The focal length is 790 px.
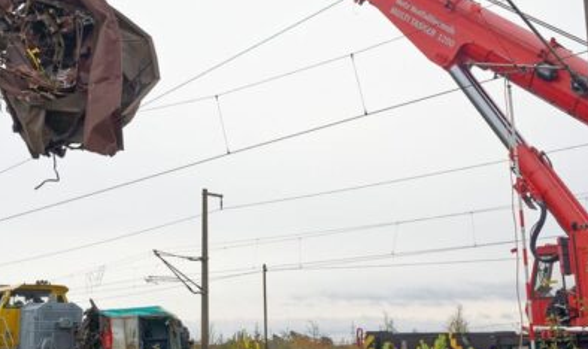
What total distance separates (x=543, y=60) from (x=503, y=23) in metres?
0.94

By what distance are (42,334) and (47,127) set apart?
41.6 feet

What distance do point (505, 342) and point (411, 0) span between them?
5.58 metres

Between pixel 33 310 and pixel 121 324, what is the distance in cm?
241

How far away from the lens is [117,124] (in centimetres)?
944

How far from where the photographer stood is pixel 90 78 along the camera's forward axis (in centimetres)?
925

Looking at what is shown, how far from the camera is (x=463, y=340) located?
40.7 ft

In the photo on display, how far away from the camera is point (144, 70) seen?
9.68 metres

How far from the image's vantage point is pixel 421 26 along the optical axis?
12.8 m

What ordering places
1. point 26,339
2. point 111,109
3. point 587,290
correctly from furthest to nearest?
point 26,339 > point 587,290 > point 111,109

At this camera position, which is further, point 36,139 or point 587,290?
point 587,290

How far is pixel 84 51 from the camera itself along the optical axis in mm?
9555

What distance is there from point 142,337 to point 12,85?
12.9 m

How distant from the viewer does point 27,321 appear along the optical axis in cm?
2078

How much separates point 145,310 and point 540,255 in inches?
478

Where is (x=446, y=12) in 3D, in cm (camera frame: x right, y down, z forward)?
(239, -256, 1247)

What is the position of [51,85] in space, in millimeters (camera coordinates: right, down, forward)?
(-2914, -1068, 9275)

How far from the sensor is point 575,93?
11.4m

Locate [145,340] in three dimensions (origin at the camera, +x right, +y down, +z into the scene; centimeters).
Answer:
(-399, 442, 2126)

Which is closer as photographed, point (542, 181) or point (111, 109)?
point (111, 109)

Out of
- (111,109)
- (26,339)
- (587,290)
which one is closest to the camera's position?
(111,109)

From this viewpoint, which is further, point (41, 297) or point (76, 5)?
point (41, 297)

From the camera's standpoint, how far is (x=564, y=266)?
11833 mm
